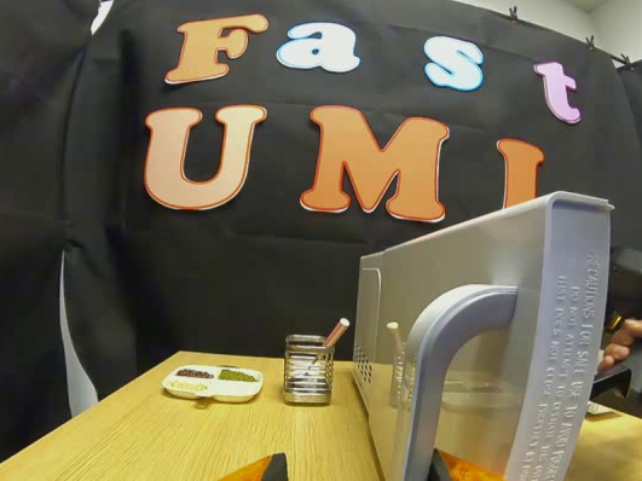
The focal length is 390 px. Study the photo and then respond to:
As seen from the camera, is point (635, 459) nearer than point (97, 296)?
Yes

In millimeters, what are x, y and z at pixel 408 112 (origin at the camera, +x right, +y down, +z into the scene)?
(226, -396, 973)

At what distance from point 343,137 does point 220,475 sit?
86.3 centimetres

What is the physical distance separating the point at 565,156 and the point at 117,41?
1396 millimetres

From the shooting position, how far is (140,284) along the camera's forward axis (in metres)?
0.926

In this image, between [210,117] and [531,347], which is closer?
[531,347]

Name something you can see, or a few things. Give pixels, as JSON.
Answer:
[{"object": "door handle", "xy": [431, 433]}]

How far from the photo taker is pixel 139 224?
0.913 m

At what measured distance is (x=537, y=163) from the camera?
0.990m

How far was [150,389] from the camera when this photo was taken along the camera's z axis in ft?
1.844

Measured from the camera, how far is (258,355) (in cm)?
93.7

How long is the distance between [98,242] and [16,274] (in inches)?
9.90

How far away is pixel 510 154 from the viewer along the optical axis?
3.238 feet

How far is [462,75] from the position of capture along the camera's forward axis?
101.7 centimetres

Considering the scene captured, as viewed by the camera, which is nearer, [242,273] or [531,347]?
[531,347]

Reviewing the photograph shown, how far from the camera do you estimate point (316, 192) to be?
3.060 ft

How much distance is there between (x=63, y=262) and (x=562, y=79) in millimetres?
1678

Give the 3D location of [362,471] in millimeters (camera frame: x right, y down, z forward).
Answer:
(40, 269, 330)
